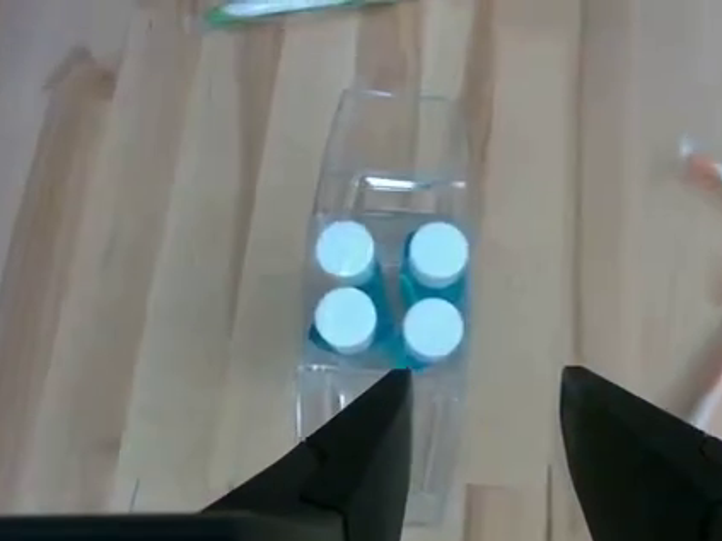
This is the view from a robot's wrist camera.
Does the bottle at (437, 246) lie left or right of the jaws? left
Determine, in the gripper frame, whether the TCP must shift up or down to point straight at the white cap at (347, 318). down
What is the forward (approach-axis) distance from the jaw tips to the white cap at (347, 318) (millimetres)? 99 mm
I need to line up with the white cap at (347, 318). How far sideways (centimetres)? 4.7 cm to the left
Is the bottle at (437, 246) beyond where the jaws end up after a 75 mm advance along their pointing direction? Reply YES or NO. YES
